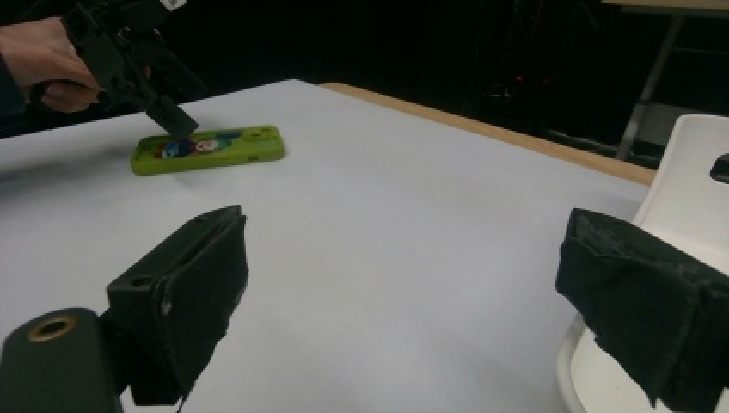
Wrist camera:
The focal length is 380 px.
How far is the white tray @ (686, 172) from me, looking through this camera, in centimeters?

Looks like 26.0 cm.

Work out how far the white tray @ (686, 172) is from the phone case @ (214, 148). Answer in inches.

Looks like 16.1 in.

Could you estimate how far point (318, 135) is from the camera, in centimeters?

Its depth is about 46.0 cm.

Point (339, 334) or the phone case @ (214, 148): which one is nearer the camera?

Point (339, 334) is the nearer one.

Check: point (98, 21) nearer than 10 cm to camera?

no

